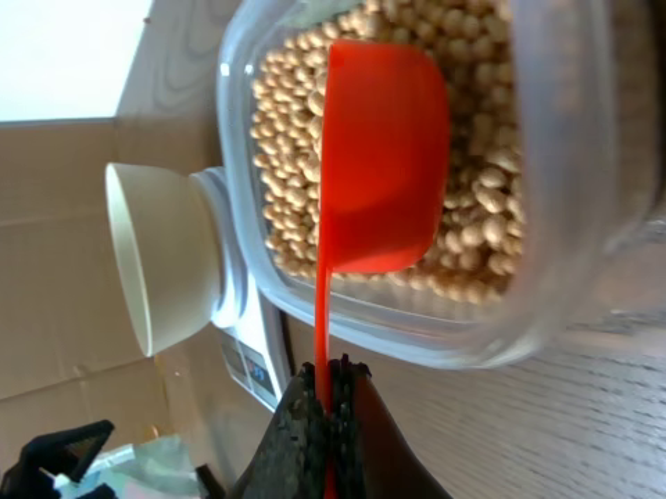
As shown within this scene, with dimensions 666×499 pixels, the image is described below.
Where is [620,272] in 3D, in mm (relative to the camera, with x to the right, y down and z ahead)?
(87, 7, 139)

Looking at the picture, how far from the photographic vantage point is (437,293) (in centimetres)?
13.0

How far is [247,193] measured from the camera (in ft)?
0.665

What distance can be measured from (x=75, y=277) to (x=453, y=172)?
44.22 inches

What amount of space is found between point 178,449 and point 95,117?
2.861 feet

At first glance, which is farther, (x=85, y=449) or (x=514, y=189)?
(x=85, y=449)

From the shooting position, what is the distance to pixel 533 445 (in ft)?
0.586

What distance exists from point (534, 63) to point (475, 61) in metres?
0.046

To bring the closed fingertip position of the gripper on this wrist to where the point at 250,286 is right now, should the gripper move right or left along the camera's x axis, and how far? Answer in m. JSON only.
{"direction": "left", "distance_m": 0.063}

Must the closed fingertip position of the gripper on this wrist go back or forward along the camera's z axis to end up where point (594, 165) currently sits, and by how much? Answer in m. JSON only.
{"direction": "back", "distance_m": 0.020}

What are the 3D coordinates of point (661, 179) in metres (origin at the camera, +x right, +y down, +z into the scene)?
(0.090, -0.019, 0.125)

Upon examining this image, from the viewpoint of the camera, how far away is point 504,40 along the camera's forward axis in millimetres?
112

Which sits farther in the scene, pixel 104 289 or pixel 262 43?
pixel 104 289

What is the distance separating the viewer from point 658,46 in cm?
12.0

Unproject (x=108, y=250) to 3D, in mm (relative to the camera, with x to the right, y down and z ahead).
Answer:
(-546, 2, 1076)

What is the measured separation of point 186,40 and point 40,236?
30.24 inches

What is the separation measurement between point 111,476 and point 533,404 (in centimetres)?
122.8

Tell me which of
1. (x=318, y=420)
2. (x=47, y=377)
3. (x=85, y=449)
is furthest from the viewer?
(x=47, y=377)

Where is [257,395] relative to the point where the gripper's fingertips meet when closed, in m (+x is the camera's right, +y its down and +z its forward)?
(-0.069, 0.105, 0.332)

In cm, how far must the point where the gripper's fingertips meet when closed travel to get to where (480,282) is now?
5.5

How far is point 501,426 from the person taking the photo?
191 millimetres

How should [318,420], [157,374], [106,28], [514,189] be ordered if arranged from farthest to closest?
[157,374] > [106,28] > [514,189] > [318,420]

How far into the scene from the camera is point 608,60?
7.3 cm

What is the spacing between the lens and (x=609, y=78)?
0.073 metres

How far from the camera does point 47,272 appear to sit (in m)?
1.010

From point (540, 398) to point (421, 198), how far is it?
0.111 meters

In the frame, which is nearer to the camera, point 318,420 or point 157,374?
point 318,420
